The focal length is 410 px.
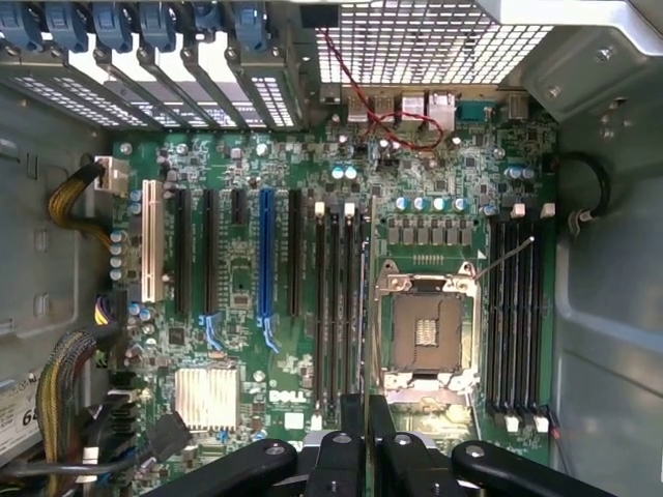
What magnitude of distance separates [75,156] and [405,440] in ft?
0.906

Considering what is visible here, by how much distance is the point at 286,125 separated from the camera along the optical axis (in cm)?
28.2

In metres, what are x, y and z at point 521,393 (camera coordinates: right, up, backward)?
(0.138, -0.102, -0.293)

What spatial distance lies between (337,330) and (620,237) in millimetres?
185

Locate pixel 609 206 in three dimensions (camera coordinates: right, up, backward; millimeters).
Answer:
(165, 28, -239)

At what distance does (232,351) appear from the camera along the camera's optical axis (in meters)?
0.300

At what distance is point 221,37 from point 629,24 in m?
0.169

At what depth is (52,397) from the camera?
0.218 meters

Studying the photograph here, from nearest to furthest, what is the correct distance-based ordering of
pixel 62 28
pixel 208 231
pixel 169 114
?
1. pixel 62 28
2. pixel 169 114
3. pixel 208 231

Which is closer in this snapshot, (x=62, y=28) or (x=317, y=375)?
(x=62, y=28)

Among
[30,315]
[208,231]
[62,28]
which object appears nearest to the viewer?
[62,28]

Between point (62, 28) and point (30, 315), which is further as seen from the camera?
point (30, 315)

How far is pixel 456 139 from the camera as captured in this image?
282mm

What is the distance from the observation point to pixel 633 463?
0.213m

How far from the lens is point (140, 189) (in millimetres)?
298

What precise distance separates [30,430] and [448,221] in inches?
11.63

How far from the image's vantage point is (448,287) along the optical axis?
29.4 cm

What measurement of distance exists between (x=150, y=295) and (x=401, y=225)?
18.5 cm

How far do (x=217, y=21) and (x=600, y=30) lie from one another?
160 millimetres

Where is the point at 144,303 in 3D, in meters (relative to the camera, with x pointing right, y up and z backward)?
(-0.138, -0.037, -0.300)

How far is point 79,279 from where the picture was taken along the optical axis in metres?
0.274

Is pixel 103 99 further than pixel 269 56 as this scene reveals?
Yes

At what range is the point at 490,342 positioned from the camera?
29.3 cm
